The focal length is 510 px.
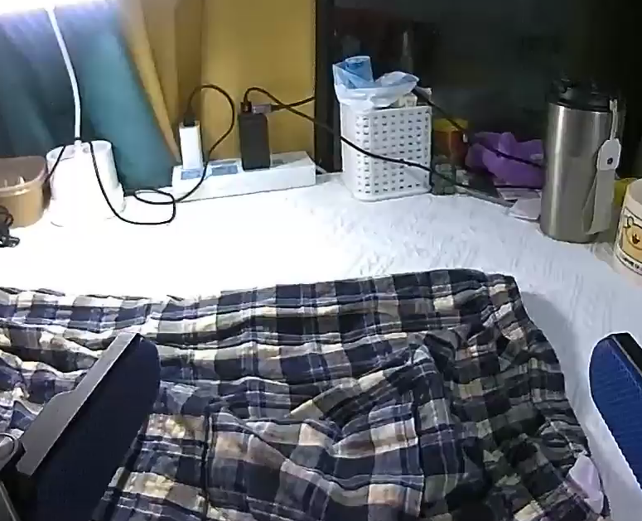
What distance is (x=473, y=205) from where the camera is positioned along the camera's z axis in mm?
599

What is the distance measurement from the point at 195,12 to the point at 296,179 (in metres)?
0.258

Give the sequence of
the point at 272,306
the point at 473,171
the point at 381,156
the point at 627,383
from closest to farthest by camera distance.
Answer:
1. the point at 627,383
2. the point at 272,306
3. the point at 381,156
4. the point at 473,171

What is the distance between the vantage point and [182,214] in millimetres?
613

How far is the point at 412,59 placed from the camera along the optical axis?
0.657 metres

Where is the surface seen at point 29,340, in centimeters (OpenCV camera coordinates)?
(-23.9, 7.1, 36.8)

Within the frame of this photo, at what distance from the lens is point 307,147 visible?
705 mm

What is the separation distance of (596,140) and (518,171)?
15.1cm

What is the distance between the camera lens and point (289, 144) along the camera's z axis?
0.694m

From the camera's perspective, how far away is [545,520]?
222 mm

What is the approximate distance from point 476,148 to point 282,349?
413 mm

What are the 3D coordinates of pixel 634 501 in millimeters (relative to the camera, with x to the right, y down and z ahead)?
(183, 155, 245)

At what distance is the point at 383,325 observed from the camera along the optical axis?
0.396 meters

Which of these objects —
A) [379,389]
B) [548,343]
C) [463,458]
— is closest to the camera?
[463,458]

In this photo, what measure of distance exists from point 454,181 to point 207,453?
46.7 cm

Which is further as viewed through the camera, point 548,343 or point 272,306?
point 272,306

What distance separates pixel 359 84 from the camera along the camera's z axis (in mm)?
565

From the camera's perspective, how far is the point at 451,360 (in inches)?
12.72

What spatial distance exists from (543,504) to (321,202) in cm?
46.1

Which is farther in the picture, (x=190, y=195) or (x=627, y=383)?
(x=190, y=195)

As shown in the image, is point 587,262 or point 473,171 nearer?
point 587,262

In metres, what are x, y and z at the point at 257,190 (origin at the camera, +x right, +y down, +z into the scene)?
(-0.084, -0.089, 0.661)

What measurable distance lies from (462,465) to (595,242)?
35.6 cm
